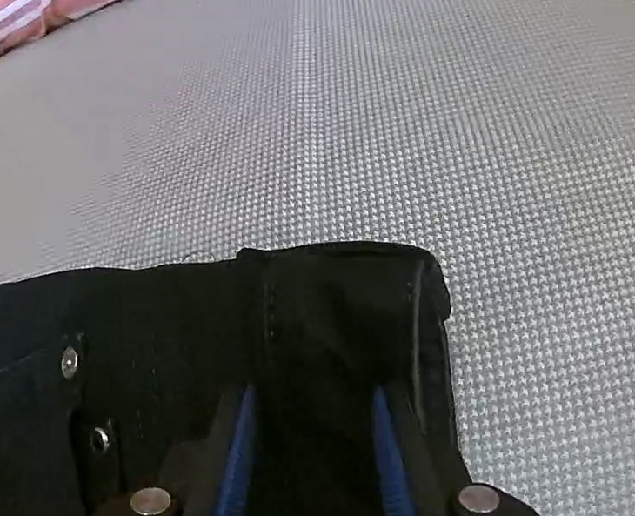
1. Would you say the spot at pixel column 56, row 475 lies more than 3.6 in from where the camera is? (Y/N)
Y
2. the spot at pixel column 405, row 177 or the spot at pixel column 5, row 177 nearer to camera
The spot at pixel column 405, row 177
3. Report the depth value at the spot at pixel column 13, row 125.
~13.7 in
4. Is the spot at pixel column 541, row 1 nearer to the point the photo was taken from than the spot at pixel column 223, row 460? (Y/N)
N
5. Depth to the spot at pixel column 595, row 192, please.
~6.7 in
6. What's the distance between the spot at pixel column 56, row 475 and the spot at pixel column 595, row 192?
~7.9 in
